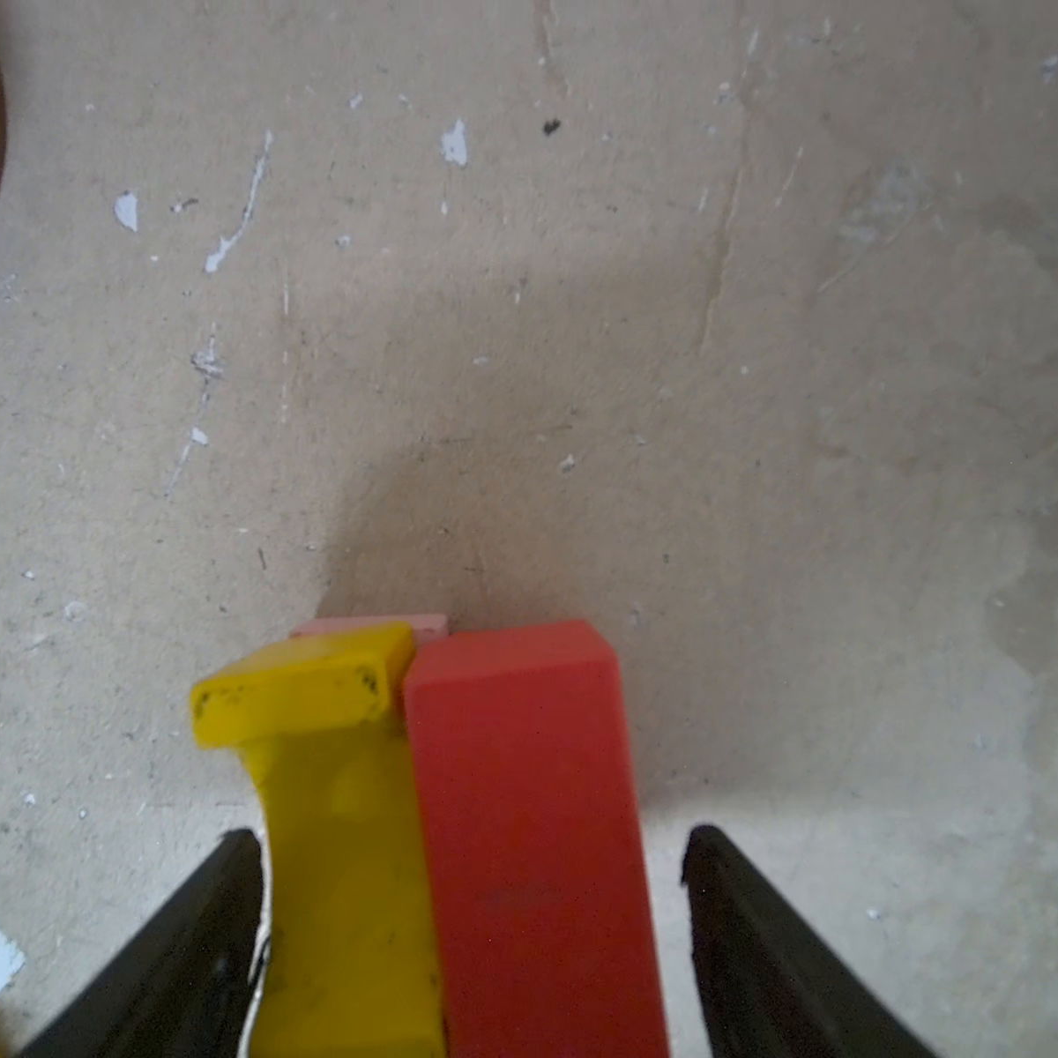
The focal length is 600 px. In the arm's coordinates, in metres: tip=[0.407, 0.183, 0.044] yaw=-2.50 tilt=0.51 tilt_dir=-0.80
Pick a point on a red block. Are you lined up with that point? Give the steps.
Red block: pixel (523, 779)
Spot straight below the gripper: (463, 866)
Offset right in the picture ≈ 0.010 m
Offset up in the picture ≈ 0.018 m
Picture right, in the arm's axes = (cos(yaw), sin(yaw)) = (cos(-2.50), sin(-2.50)) = (-0.801, -0.598)
Picture up, in the arm's axes = (-sin(yaw), cos(yaw)) = (0.598, -0.801)
Move = offset right × picture right + offset up × picture up = 0.010 × (-0.801, -0.598) + 0.018 × (0.598, -0.801) = (0.003, -0.020) m
Goal = tip + move = (0.407, 0.183) + (0.003, -0.020) = (0.410, 0.163) m
Distance to move = √(0.003² + (-0.020)²) = 0.02022 m
Lined up (within 0.02 m)? 0.02022 ≥ 0.02, so no
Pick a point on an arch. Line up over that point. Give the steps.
Arch: pixel (330, 825)
Spot straight below the gripper: (463, 866)
Offset right in the picture ≈ -0.018 m
Offset up in the picture ≈ 0.009 m
Picture right, in the arm's axes = (cos(yaw), sin(yaw)) = (cos(-2.50), sin(-2.50)) = (-0.801, -0.598)
Picture up, in the arm's axes = (-sin(yaw), cos(yaw)) = (0.598, -0.801)
Move = offset right × picture right + offset up × picture up = -0.018 × (-0.801, -0.598) + 0.009 × (0.598, -0.801) = (0.020, 0.004) m
Goal = tip + move = (0.407, 0.183) + (0.020, 0.004) = (0.427, 0.187) m
Distance to move = √(0.020² + 0.004²) = 0.02040 m
Lined up before the move (within 0.02 m)? 0.02040 ≥ 0.02, so no
